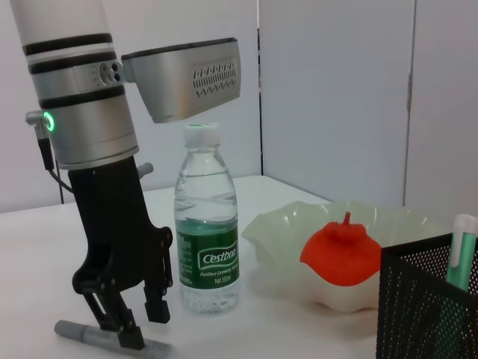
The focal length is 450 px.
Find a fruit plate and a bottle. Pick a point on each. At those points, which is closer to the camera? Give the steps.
Fruit plate: at (279, 233), depth: about 53.5 cm
Bottle: at (206, 201), depth: about 40.4 cm
Compare the depths: 40.4 < 53.5
Answer: bottle
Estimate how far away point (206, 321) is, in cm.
41.9
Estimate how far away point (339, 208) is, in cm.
56.4
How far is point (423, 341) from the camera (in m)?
0.271
